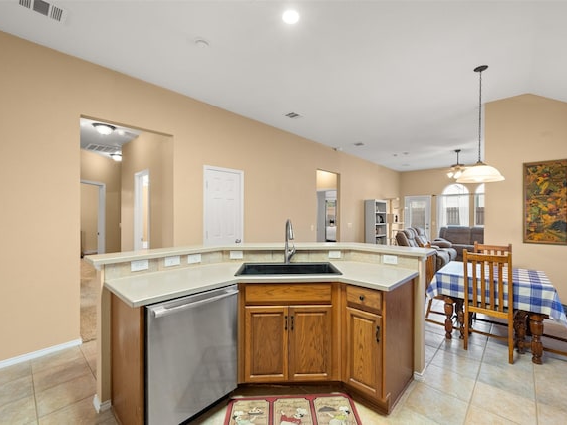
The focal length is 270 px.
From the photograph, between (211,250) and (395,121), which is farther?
(395,121)

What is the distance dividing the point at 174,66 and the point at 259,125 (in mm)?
1871

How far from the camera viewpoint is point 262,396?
6.45 ft

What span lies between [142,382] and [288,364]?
922mm

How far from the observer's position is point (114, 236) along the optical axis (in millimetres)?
6933

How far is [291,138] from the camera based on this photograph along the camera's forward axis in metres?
5.25

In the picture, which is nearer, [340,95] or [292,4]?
[292,4]

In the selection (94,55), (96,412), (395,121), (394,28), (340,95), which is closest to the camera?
(96,412)

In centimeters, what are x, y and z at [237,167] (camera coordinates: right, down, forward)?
(-72, -71, 429)

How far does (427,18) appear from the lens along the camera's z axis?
2108mm

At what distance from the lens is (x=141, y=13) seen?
2.16 m

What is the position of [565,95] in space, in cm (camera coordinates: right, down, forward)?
(330, -138, 307)

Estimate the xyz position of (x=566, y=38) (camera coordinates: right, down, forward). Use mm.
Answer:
(2402, -1481, 2227)

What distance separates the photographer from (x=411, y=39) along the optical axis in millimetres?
2376

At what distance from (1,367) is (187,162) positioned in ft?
8.73

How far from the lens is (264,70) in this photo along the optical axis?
2.97m

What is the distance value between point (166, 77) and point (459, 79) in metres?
3.39

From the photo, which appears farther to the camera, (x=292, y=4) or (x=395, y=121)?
(x=395, y=121)

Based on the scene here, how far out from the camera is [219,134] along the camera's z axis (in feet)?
13.3

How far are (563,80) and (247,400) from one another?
4.36 m

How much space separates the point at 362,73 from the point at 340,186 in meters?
3.82

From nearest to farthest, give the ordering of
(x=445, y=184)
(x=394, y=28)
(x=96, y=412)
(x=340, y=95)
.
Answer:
(x=96, y=412)
(x=394, y=28)
(x=340, y=95)
(x=445, y=184)

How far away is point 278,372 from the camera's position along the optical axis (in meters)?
1.92
